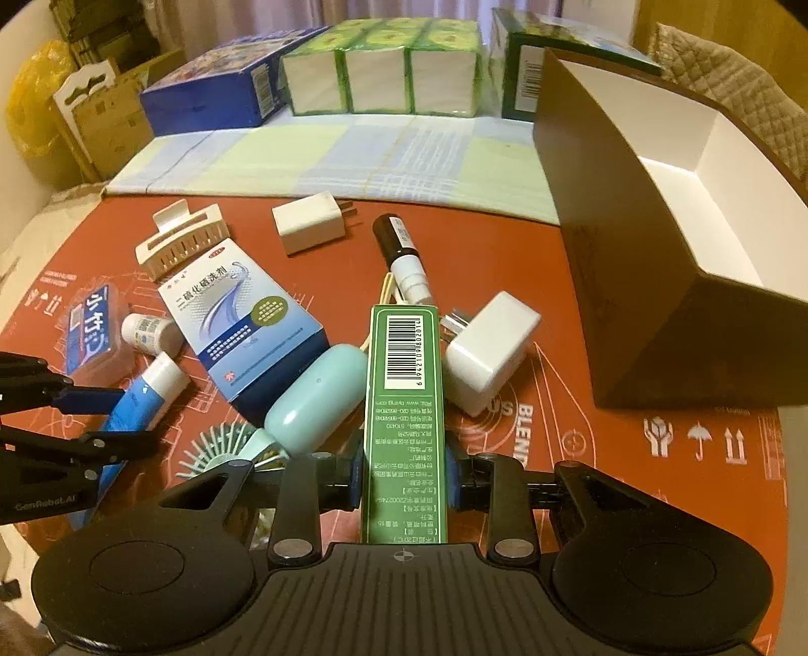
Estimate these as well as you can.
[request] Before grasping, the arm should get the blue box near (234,85) into the image centre. Should the camera yaw right or left? Return JSON.
[reply] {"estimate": "left"}
[request] Suppose the picture is shown in a mirror. Does the blue box near (234,85) then appear on the right? Return JSON.
[reply] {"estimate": "yes"}
